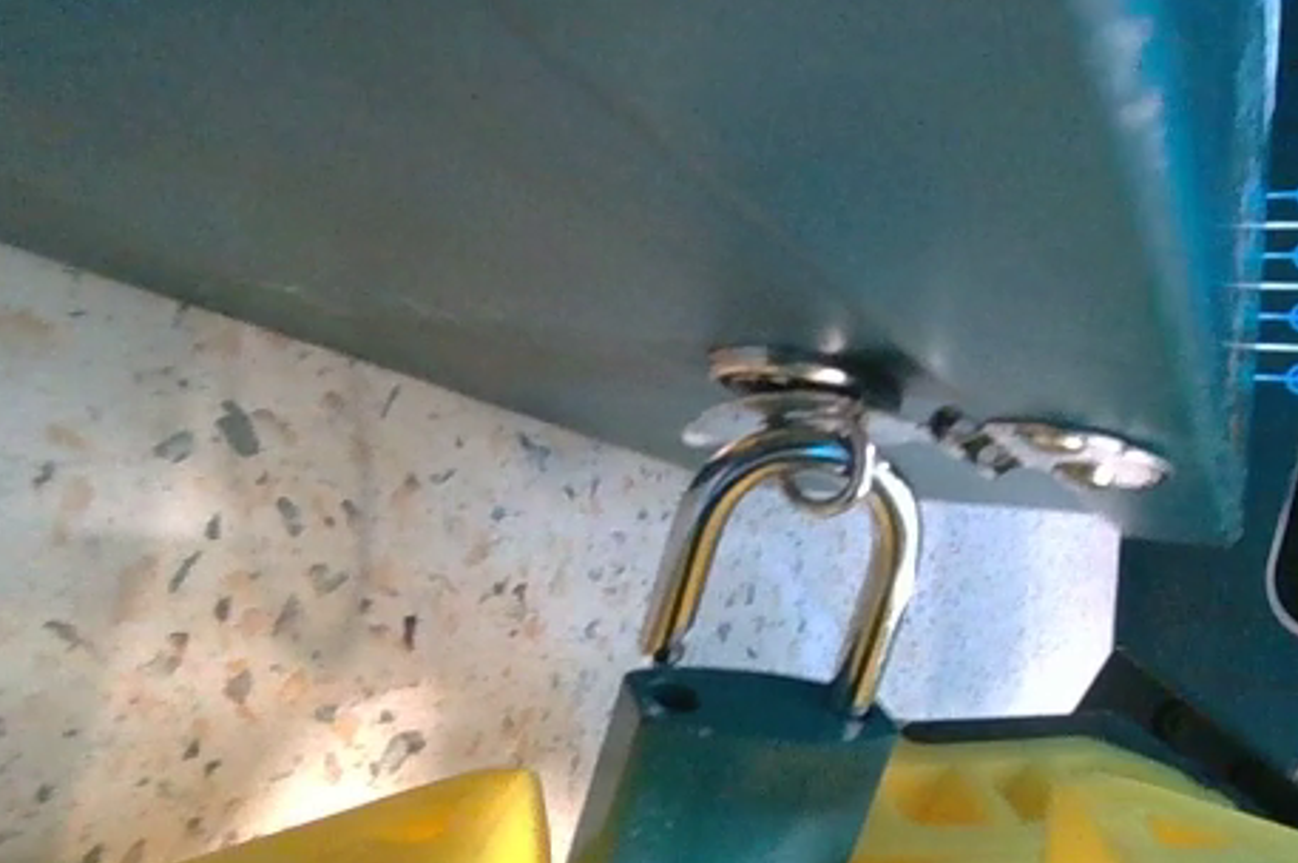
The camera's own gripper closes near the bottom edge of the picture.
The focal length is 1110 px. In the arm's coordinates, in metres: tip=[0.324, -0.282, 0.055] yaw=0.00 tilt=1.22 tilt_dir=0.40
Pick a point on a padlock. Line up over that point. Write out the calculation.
Padlock: pixel (722, 836)
Spot straight below the gripper: (793, 827)
Gap right in the image ≈ -0.004 m
Gap up in the image ≈ 0.001 m
Image right, in the arm's axes = (cos(yaw), sin(yaw)) = (cos(0.00), sin(0.00)) = (1.000, 0.000)
Image up, in the arm's axes = (-sin(yaw), cos(yaw)) = (0.000, 1.000)
Move = gap right · image right + gap up · image up = -0.004 · (1.000, 0.000) + 0.001 · (0.000, 1.000) = (-0.004, 0.001) m
Goal = tip + move = (0.324, -0.282) + (-0.004, 0.001) = (0.320, -0.281) m
Distance to move = √((-0.004)² + 0.001²) = 0.004 m
Lined up already (within 0.02 m)? 0.004 < 0.02, so yes
